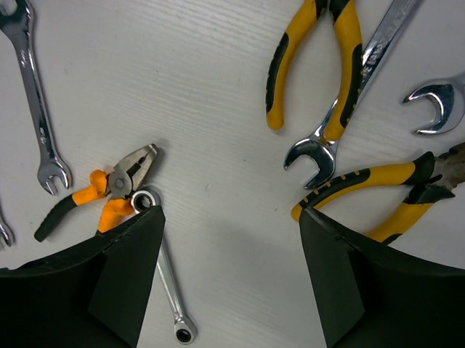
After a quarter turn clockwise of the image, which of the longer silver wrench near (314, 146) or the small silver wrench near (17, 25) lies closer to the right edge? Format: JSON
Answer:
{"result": "the small silver wrench"}
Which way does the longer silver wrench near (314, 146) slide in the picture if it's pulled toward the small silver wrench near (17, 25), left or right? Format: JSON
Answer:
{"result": "left"}
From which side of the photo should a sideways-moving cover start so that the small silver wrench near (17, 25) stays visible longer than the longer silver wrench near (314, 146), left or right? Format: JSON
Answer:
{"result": "right"}
